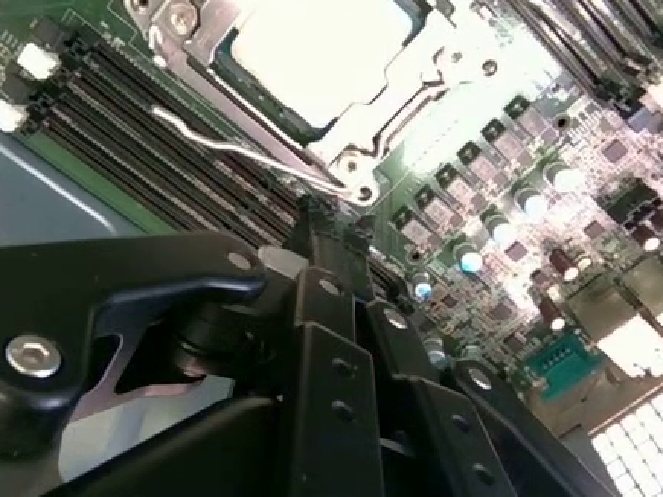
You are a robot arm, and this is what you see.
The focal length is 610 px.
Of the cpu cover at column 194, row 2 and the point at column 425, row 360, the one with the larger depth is the cpu cover at column 194, row 2.
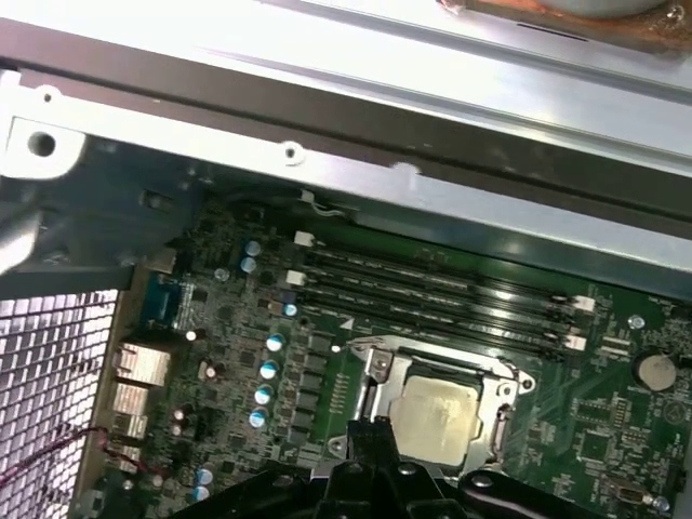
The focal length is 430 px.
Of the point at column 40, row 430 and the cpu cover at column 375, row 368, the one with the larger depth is the cpu cover at column 375, row 368.
